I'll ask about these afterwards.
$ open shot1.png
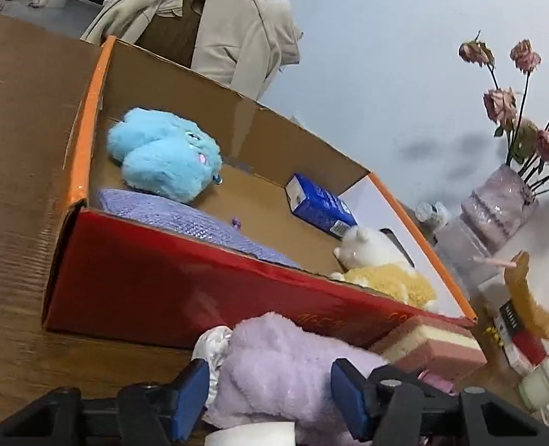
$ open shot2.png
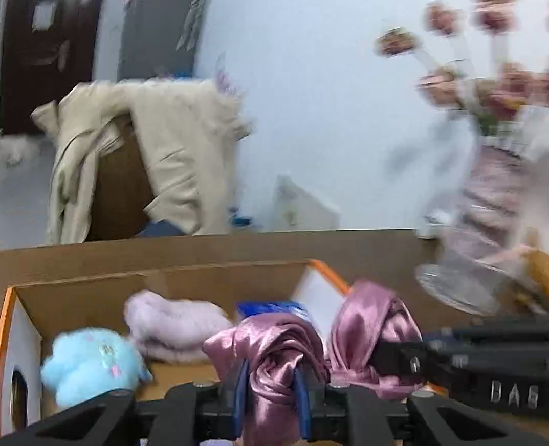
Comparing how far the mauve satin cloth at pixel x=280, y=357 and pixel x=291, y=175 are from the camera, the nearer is the mauve satin cloth at pixel x=280, y=357.
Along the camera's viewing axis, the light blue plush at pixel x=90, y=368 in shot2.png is 265 mm out.
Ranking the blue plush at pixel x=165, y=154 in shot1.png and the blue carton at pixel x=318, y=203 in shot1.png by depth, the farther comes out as the blue carton.
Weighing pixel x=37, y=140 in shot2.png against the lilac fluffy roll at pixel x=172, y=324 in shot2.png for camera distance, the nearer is the lilac fluffy roll at pixel x=172, y=324 in shot2.png.
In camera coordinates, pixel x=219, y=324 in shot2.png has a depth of 346 mm.
